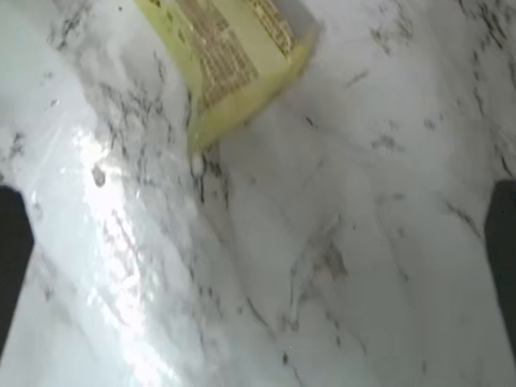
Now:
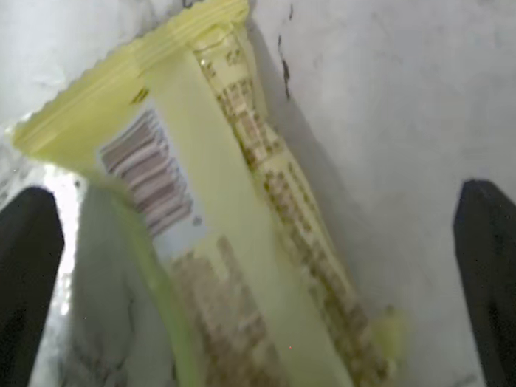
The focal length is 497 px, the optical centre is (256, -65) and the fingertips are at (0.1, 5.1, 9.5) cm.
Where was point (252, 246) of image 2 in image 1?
out of view
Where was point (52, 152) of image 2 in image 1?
out of view
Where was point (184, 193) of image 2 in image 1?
out of view
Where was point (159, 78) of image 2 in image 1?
out of view
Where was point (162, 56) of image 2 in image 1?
out of view
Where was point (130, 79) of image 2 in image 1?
out of view
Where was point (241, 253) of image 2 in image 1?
out of view
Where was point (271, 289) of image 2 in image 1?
[230, 10]
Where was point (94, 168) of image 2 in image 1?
out of view
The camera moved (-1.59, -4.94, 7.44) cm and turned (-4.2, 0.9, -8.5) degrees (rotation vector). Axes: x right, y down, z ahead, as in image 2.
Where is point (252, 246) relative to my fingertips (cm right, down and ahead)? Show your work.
In image 1: out of view, so can't triangulate
Depth ≈ 9.1 cm
Right of the camera ≈ -0.1 cm
Down from the camera ≈ 5.3 cm
From the fingertips = (right, down, depth) − fingertips = (-0.1, 5.3, 9.1) − (0.1, 5.1, 9.5) = (-0.2, 0.2, -0.4) cm
If I closed now, would that point be between the fingertips? yes
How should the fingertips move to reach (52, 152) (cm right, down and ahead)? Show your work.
In image 1: out of view, so can't triangulate
Depth ≈ 10.0 cm
Right of the camera ≈ -4.1 cm
Down from the camera ≈ 4.1 cm
From the fingertips = (right, down, depth) − fingertips = (-4.1, 4.1, 10.0) − (0.1, 5.1, 9.5) = (-4.2, -1.0, 0.5) cm
If I closed now, would that point be between the fingertips? maybe
